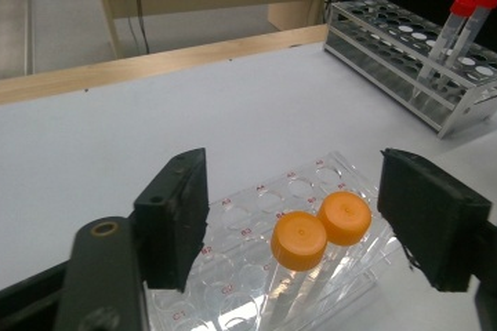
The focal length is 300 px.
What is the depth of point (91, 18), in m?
2.14
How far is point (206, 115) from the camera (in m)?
0.35
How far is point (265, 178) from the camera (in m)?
0.29
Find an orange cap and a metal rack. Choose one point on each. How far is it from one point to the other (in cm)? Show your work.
Orange cap: at (298, 236), depth ≈ 11.2 cm
Metal rack: at (380, 37), depth ≈ 41.9 cm
Offset across the image ≈ 25.5 cm
Depth offset = 41.9 − 11.2 = 30.7 cm
Distance = √(offset across the image² + depth offset²) = √(25.5² + 30.7²) = 39.9 cm
